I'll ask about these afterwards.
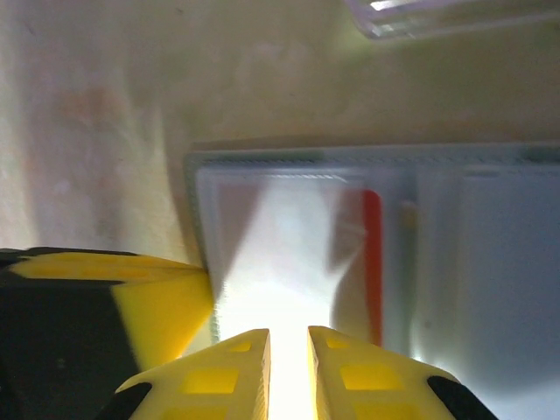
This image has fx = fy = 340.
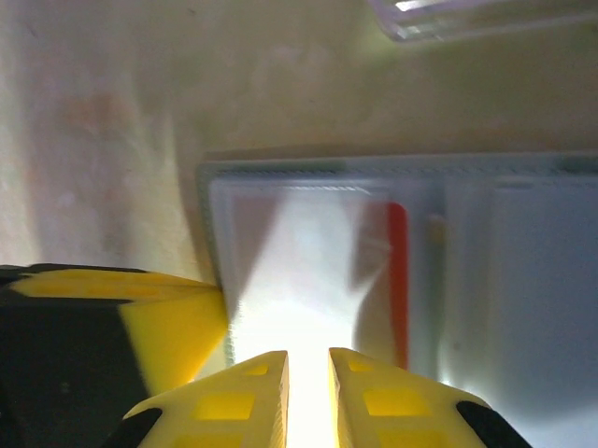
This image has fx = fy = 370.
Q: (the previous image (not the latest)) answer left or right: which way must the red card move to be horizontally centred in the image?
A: Left.
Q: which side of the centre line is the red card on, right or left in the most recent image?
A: Right.
